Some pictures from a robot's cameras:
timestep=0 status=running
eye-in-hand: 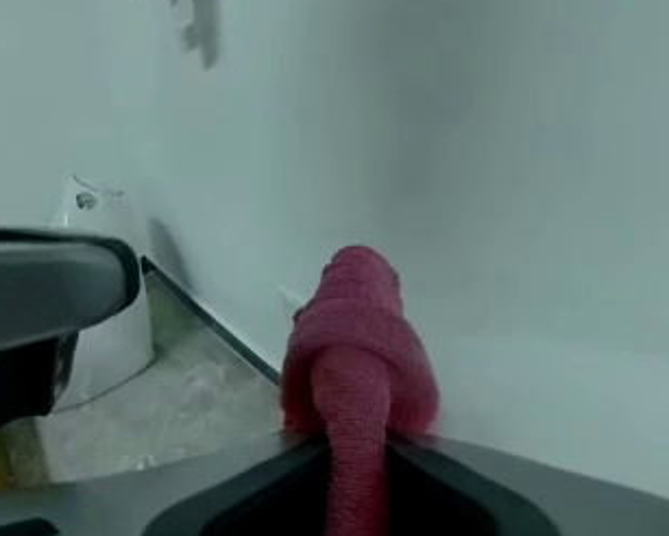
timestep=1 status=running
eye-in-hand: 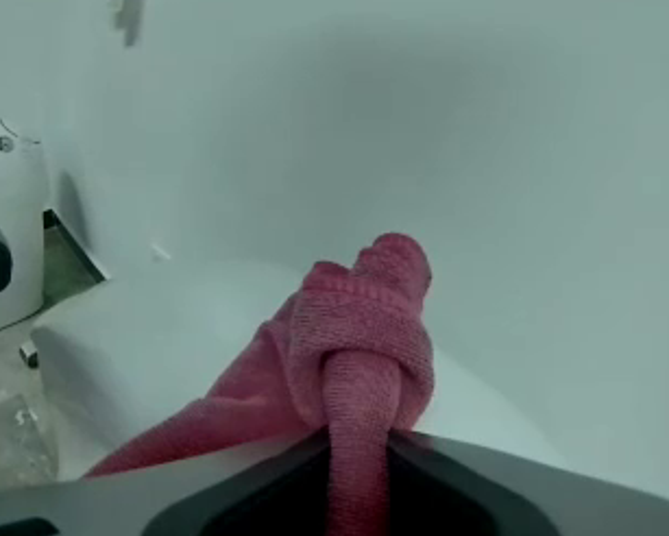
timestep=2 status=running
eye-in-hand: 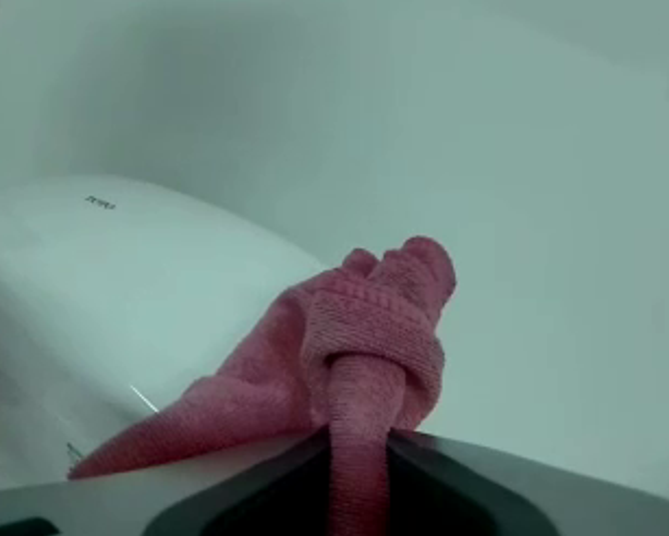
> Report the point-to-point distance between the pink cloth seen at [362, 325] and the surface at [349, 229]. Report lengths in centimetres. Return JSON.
{"result_cm": 24.4}
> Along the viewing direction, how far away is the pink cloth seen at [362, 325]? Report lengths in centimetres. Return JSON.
{"result_cm": 10.5}
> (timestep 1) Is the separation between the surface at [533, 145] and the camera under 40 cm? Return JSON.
{"result": true}
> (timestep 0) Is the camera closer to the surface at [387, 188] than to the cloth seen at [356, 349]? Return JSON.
{"result": false}
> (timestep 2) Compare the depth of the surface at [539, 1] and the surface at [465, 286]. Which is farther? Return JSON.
{"result": "surface at [465, 286]"}
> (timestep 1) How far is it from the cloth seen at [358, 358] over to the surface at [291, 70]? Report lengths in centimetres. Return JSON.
{"result_cm": 35.9}
